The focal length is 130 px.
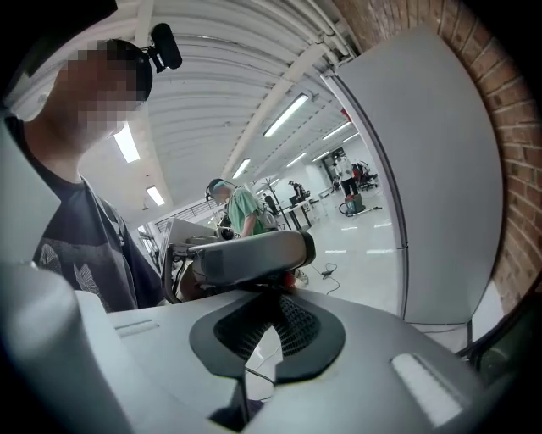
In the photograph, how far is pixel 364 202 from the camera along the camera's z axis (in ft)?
10.07

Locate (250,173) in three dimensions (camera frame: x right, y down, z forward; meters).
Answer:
(-0.718, -1.583, 4.234)

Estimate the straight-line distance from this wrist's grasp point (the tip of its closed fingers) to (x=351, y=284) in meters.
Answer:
1.51

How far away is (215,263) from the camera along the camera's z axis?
87 mm

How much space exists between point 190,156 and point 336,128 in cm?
461.7

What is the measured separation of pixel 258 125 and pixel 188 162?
5.885 feet

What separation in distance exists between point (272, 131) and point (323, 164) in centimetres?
244.8

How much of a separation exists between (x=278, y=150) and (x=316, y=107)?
1771 mm

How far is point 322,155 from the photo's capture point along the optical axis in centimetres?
404.5

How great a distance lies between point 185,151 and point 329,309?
308.0 cm

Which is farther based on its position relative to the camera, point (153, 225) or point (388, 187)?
point (153, 225)

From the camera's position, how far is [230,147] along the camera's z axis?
290.1 cm

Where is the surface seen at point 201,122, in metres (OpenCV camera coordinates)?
(-1.174, -1.647, 1.714)

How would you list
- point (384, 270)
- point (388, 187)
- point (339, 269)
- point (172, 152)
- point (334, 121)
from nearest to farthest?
1. point (388, 187)
2. point (384, 270)
3. point (339, 269)
4. point (172, 152)
5. point (334, 121)

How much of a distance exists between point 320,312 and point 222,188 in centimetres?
125.7

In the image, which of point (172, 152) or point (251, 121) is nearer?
point (172, 152)

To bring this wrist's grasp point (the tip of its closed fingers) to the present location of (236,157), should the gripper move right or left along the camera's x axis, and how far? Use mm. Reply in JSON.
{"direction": "left", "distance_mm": 946}

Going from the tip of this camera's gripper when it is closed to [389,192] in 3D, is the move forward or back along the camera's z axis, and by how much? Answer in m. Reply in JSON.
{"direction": "forward", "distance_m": 0.302}

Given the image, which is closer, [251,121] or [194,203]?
[251,121]

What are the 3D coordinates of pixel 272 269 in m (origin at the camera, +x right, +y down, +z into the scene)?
(0.001, 0.032, 0.077)

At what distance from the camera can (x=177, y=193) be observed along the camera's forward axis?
3.36 m

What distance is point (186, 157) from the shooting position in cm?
232.9

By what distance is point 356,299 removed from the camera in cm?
95.3

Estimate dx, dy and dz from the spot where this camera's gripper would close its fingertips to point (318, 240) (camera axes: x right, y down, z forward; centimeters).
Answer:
(97.8, 38.3, 243.5)

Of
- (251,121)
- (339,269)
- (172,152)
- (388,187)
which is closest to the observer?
(388,187)

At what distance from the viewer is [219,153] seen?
293.9 cm

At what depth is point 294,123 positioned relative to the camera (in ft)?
9.83
